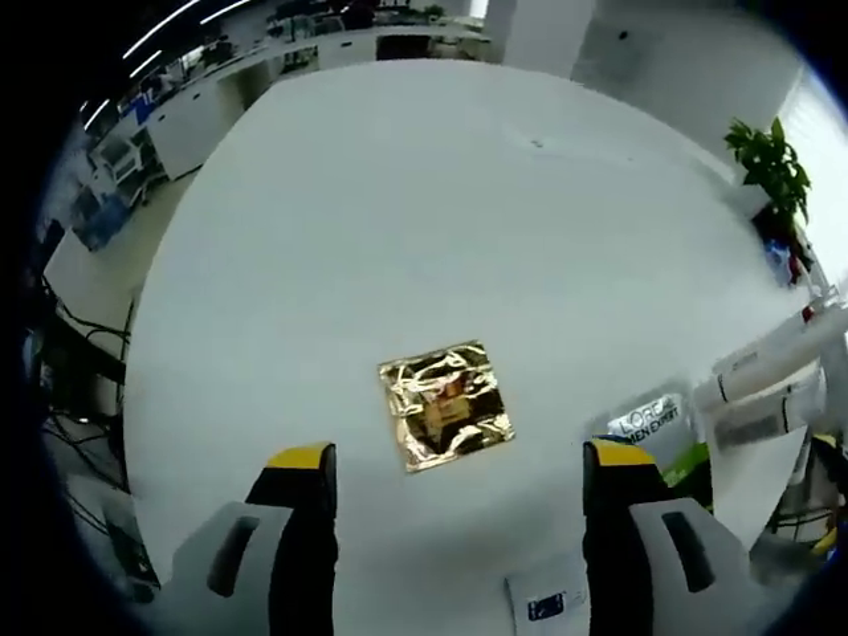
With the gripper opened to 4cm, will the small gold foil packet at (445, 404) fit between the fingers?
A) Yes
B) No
B
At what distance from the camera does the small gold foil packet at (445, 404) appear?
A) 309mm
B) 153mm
B
